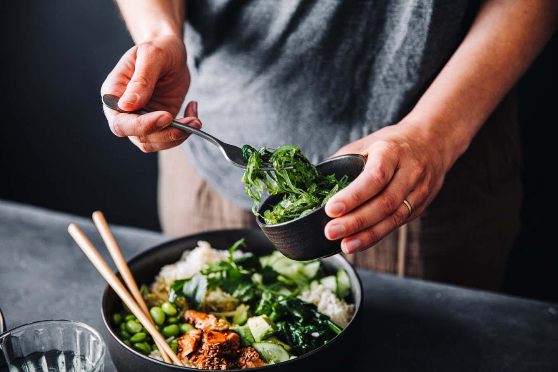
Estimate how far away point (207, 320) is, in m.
0.733
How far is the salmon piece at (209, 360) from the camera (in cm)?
67.6
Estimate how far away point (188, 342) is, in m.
0.707
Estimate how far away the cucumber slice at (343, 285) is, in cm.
78.1
